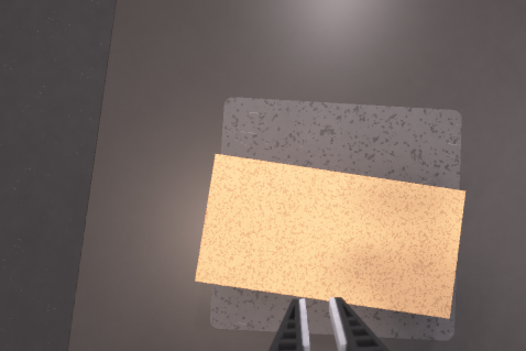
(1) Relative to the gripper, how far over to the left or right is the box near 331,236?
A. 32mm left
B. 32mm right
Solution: B.
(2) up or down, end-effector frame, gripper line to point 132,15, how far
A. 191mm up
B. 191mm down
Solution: A.
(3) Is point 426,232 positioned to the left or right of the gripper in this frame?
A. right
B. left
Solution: A.
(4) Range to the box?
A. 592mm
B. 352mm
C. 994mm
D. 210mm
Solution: B.
